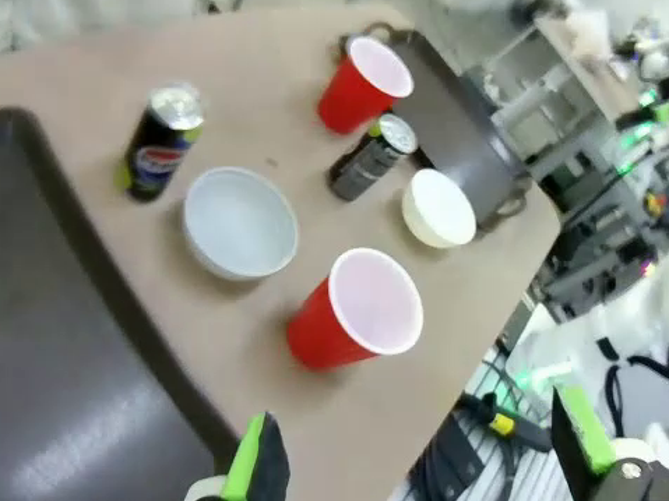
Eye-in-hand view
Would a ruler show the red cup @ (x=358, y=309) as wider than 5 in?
no
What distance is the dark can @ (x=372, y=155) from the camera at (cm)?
~55.4 cm
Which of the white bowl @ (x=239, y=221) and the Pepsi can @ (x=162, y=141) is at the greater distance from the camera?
the white bowl
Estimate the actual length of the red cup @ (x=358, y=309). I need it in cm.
~12.4 cm
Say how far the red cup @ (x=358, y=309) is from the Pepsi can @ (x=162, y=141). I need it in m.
~0.228 m
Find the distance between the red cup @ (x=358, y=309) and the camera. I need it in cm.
~46.3 cm
